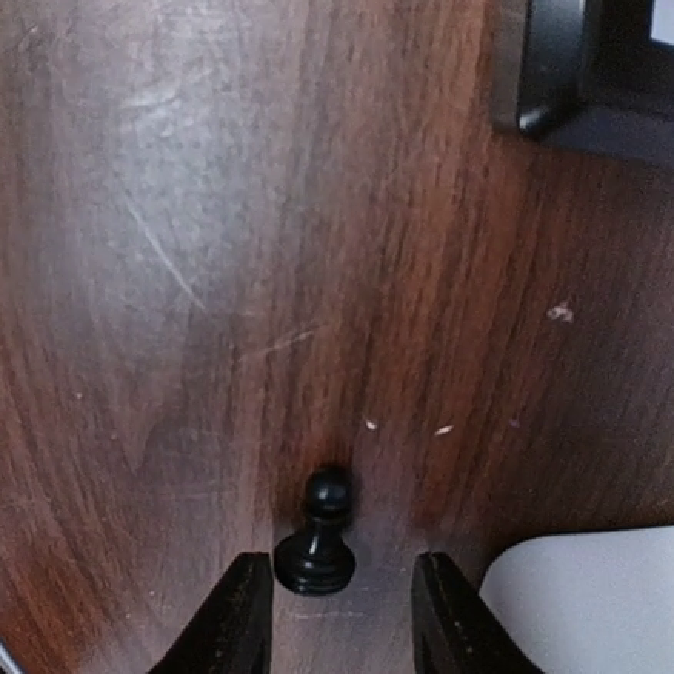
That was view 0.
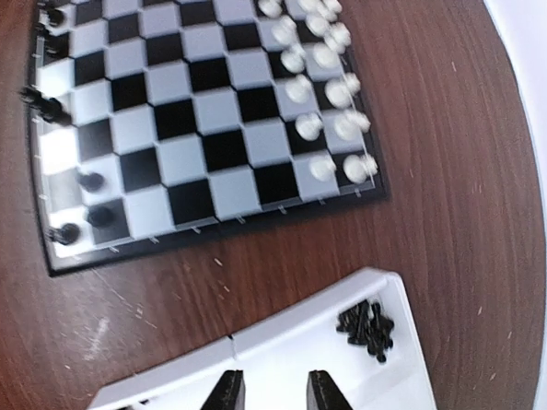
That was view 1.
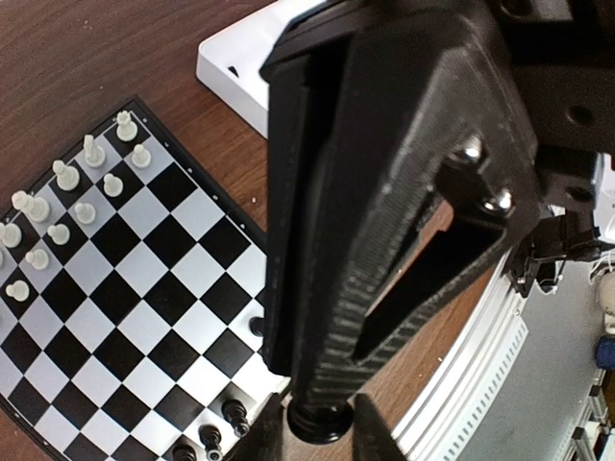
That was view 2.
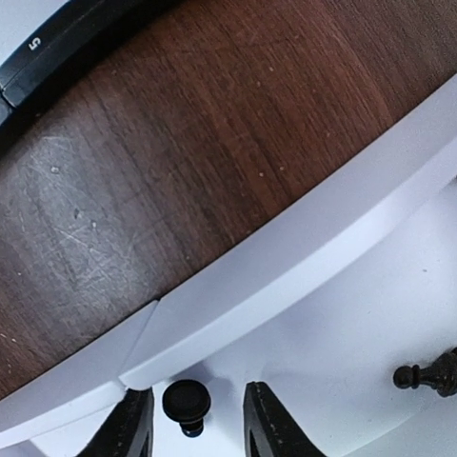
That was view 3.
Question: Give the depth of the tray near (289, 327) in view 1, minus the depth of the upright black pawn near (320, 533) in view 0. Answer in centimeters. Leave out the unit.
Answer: 11.8

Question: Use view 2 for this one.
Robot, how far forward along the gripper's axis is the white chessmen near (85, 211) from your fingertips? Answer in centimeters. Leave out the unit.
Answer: 13.2

